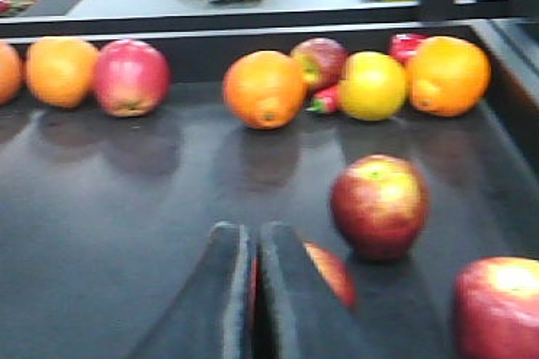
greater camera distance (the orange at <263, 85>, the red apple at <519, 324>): The orange
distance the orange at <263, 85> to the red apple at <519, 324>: 18 inches
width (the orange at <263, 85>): 4 inches
